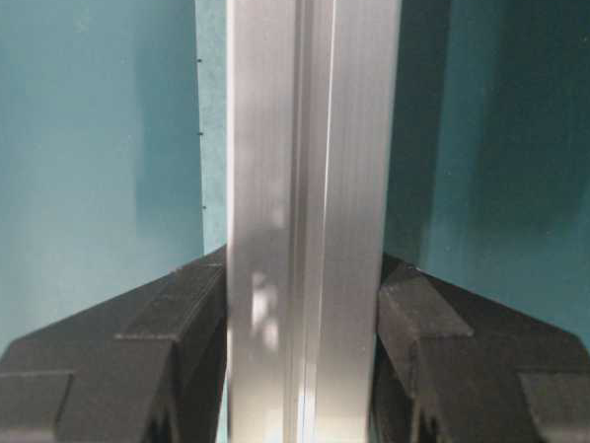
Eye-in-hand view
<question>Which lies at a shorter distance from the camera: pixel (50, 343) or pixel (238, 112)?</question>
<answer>Pixel (50, 343)</answer>
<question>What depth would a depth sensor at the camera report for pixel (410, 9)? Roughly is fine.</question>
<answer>16 cm</answer>
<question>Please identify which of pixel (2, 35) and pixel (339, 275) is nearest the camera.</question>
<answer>Pixel (339, 275)</answer>
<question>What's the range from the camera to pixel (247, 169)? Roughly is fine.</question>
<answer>11 cm</answer>
